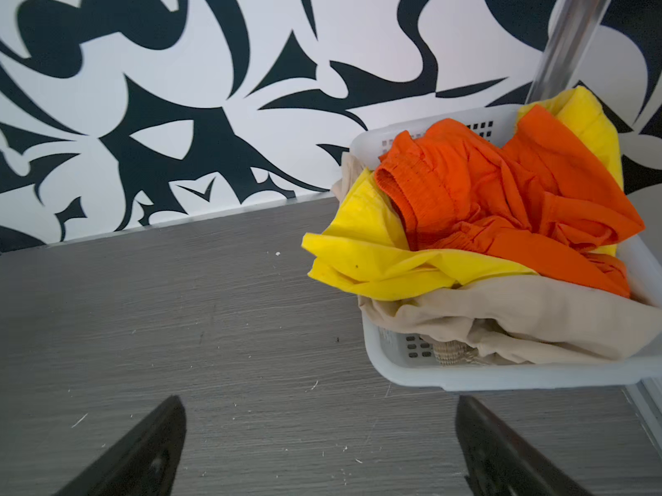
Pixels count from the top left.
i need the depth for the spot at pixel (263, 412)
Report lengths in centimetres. 34.2 centimetres.
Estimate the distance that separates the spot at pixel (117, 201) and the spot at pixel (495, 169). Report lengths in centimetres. 68.5 centimetres.
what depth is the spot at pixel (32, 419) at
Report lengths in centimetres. 39.1 centimetres.
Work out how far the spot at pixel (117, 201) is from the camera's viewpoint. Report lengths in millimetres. 570 millimetres.
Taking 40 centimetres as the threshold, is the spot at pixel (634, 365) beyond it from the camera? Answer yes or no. No.
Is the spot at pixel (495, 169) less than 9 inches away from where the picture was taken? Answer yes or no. No.
